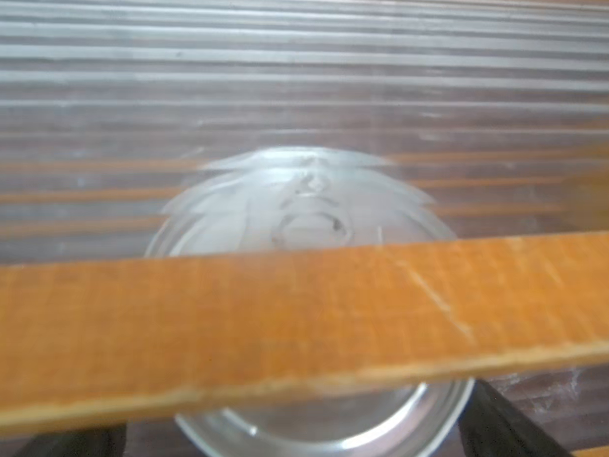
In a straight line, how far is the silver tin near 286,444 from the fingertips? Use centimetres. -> Looks like 3.6 centimetres.
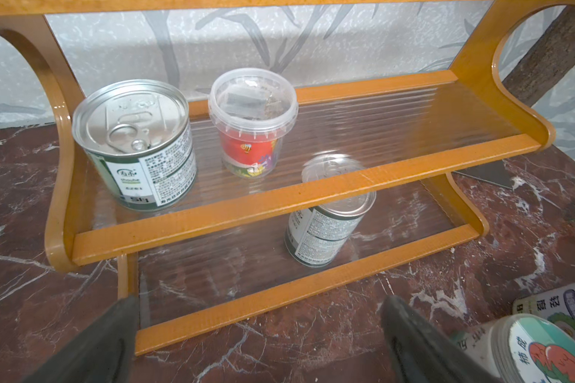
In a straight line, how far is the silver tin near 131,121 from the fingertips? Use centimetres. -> Looks like 14.0 centimetres.
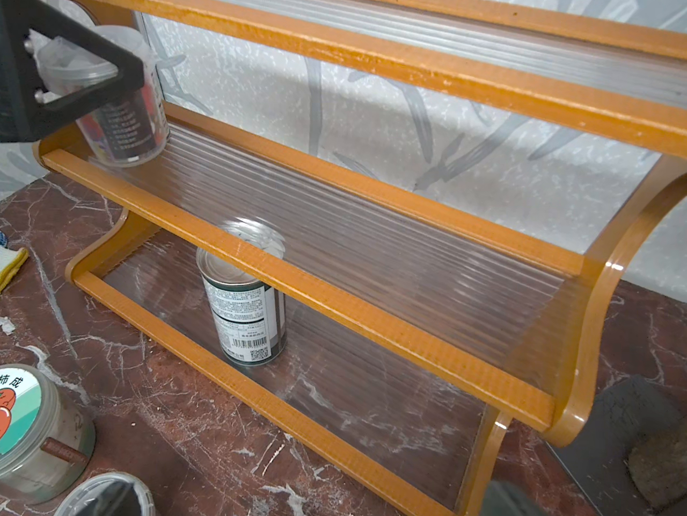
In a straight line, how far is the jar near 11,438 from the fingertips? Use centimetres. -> Looks like 28.5 centimetres.
